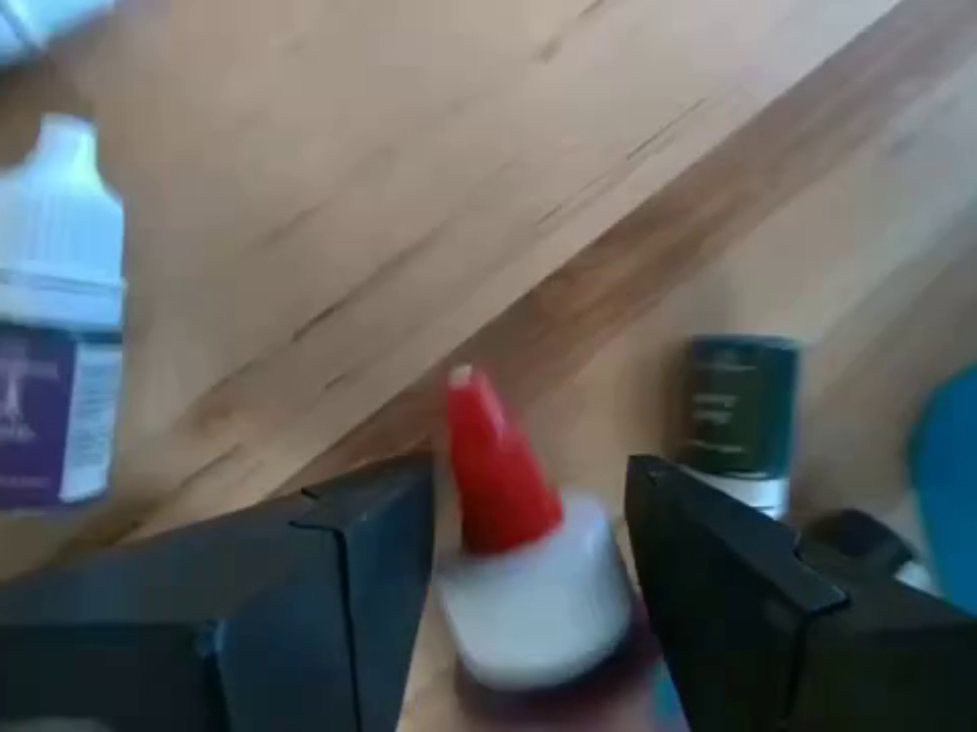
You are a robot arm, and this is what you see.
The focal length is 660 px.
Operator: Break down the path from the hand to the purple-labelled bottle seen at x=33, y=324 into its three gripper-frame parts.
Robot: The move is 6.5 centimeters to the left, 3.3 centimeters up and 1.8 centimeters back.
